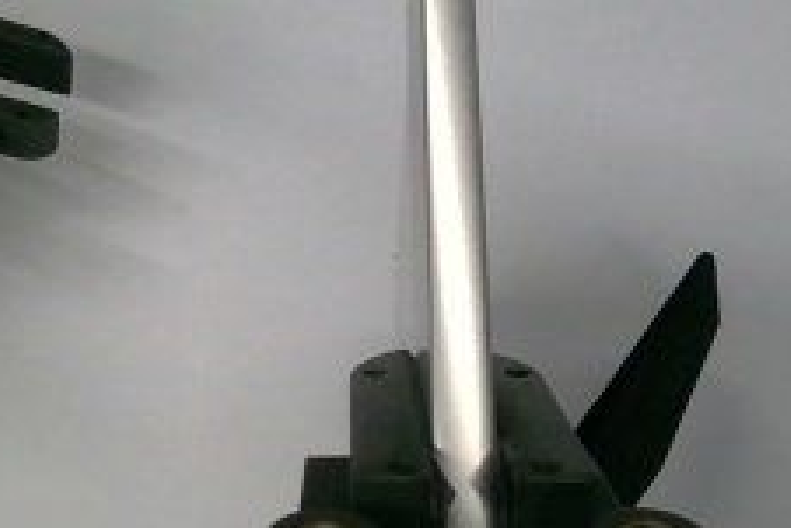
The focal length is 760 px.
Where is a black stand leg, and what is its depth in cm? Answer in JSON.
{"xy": [656, 368], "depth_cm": 23.7}
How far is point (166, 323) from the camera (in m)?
0.310
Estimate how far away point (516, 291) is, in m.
0.266
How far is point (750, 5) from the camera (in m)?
0.262
